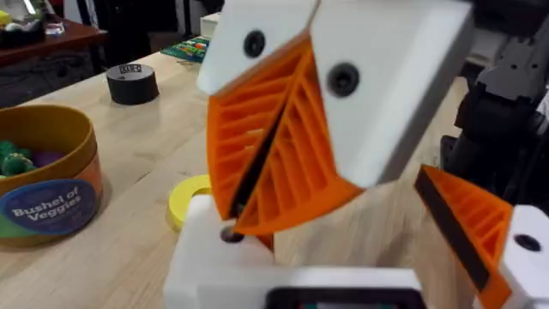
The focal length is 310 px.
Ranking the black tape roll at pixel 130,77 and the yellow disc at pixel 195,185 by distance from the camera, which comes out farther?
the black tape roll
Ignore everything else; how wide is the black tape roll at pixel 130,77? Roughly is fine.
8 cm
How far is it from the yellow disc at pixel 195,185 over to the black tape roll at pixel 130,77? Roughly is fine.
30 cm
